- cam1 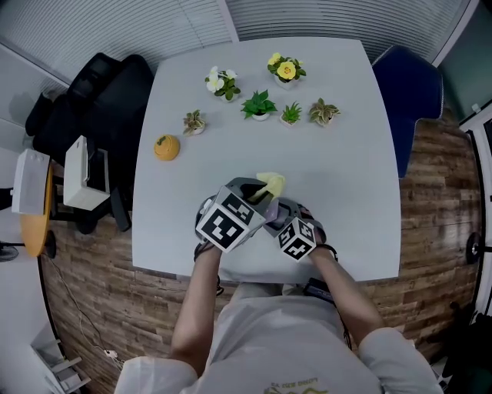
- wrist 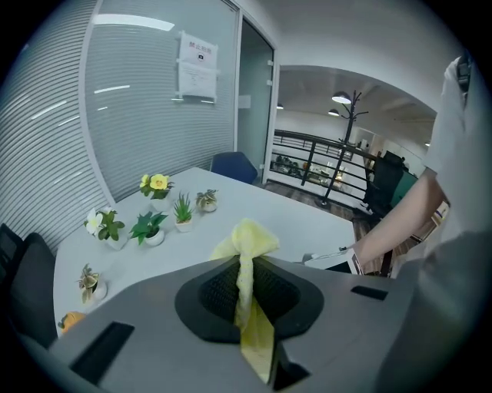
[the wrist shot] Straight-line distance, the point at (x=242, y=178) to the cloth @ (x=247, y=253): 90.3 centimeters.
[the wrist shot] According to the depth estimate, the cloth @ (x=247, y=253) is 9.8 centimeters from the camera.
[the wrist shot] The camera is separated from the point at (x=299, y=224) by 38.8 centimeters.
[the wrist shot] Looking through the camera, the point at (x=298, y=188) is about 204.3 centimeters away.
